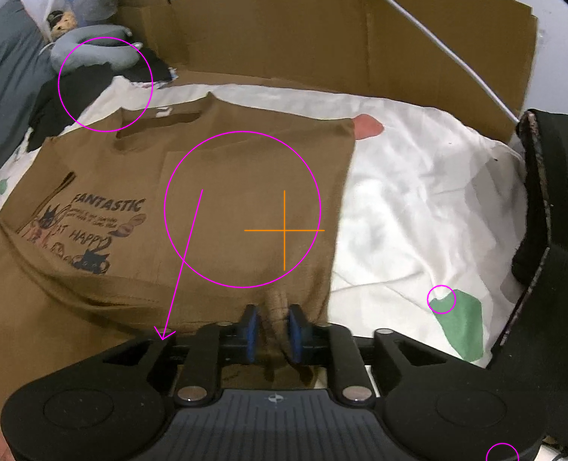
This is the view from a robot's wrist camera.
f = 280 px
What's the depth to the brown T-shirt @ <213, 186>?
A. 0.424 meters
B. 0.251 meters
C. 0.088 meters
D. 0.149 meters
B.
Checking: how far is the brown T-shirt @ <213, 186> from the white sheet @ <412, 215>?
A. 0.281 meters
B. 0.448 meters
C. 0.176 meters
C.
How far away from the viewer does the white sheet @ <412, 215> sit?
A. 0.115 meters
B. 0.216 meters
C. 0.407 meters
B.
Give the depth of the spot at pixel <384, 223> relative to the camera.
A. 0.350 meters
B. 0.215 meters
B.
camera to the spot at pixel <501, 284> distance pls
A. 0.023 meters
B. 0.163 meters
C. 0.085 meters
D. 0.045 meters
B.
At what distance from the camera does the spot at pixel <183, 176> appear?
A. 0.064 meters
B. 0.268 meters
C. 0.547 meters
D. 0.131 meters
B.
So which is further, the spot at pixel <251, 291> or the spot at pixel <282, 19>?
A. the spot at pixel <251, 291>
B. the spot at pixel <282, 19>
B.
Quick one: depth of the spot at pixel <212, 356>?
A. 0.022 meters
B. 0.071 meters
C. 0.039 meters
B.
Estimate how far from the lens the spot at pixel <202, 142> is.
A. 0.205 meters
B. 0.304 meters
B.
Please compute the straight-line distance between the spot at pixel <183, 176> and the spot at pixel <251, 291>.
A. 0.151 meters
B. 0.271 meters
A.
